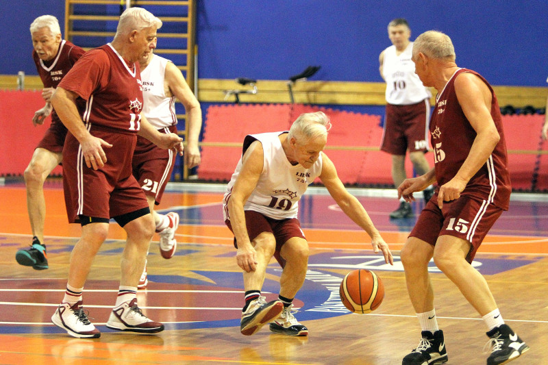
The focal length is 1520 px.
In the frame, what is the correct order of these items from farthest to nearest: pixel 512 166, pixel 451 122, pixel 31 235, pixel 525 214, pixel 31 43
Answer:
pixel 31 43 → pixel 512 166 → pixel 525 214 → pixel 31 235 → pixel 451 122

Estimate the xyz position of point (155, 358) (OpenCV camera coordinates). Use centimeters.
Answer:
(-54, 80, 688)

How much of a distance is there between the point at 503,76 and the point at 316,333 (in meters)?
18.2

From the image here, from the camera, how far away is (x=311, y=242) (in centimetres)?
1456

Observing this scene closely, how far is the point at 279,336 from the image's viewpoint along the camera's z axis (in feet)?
25.8

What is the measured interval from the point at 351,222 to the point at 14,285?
824 cm

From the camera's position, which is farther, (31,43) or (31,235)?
(31,43)

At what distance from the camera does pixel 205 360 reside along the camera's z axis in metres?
6.78

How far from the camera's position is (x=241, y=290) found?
33.0ft

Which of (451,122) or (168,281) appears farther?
(168,281)

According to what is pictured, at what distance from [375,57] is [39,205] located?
51.2ft

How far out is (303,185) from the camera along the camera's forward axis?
8.23 metres

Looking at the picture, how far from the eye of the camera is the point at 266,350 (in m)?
7.31

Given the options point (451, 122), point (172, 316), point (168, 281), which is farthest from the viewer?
point (168, 281)

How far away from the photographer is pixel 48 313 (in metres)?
8.58

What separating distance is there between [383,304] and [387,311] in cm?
44

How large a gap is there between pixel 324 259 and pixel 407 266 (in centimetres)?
558

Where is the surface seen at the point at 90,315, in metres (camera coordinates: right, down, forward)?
(-1.03, 0.75, 8.58)

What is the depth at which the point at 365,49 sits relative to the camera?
26.7m

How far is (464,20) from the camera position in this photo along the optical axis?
1016 inches

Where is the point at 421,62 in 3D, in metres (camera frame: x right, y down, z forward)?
(0.70, -0.57, 7.20)

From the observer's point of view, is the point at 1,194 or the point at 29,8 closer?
the point at 1,194

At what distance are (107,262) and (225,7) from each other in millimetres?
16221
